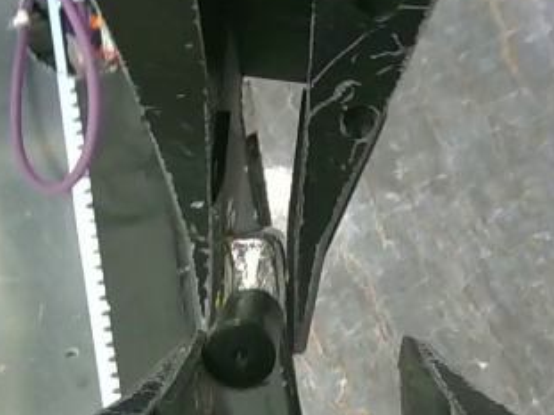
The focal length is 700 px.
Prompt: Determine whether the surface at (419,243) is positioned at a distance of less than 92 cm from the camera.
Response: Yes

Prompt: Compare the surface at (122,25) with the surface at (118,273): which one is closer to the camera?
Response: The surface at (122,25)

Prompt: Let me know the depth of the surface at (118,109).
Response: 51.2 cm

Prompt: Distance of the surface at (56,13) from the lens?
Response: 53.4 cm

Prompt: I'd like to know the distance between the surface at (118,273) and the surface at (86,38).
Response: 17.1 cm

